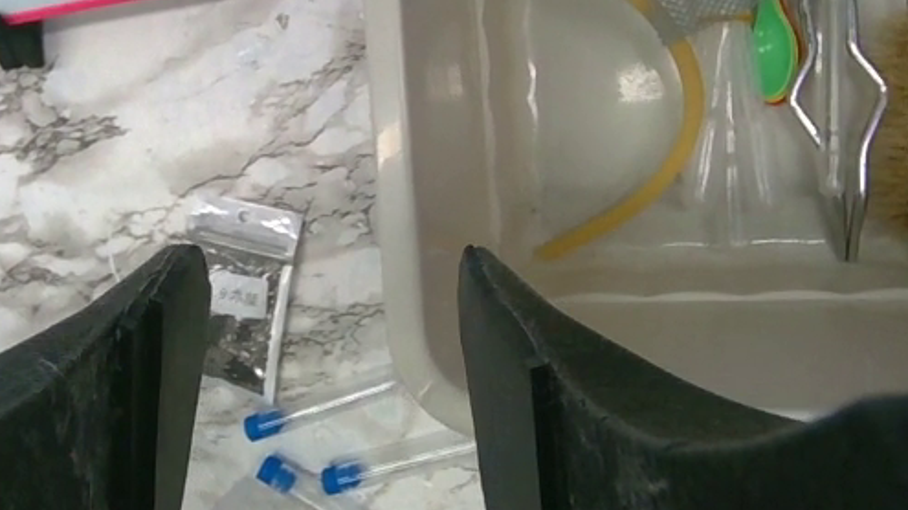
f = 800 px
In a mirrored, selfie-style preview of this shot, which way from the green spoon at pixel (773, 24) is the blue cap at pixel (345, 474): left or right? -> right
If a person described the green spoon at pixel (773, 24) as being to the left of the blue cap at pixel (345, 474) here, did they make an error? -> yes
In top-left-origin pixel coordinates, would checking whether the y of the green spoon at pixel (773, 24) exceeds the y of the blue cap at pixel (345, 474) return true? -> no
If a gradient fades the image to black at its top edge, which of the blue cap at pixel (345, 474) or the green spoon at pixel (773, 24) would be dimmed more? -> the green spoon
